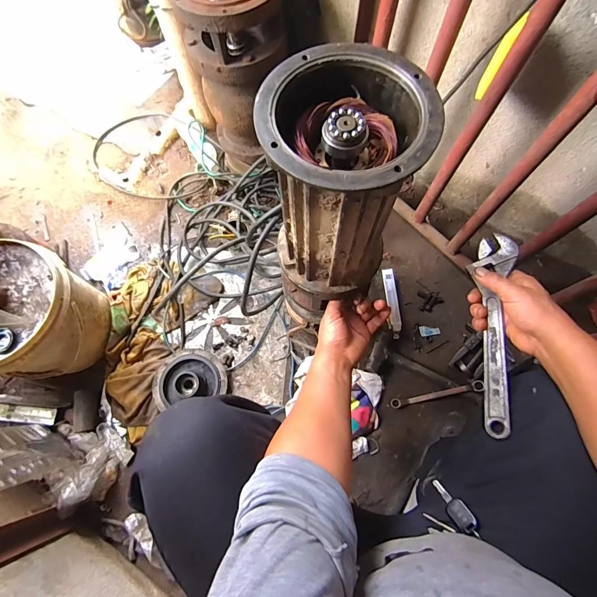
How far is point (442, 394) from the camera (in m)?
0.80
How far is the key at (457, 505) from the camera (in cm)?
46.3
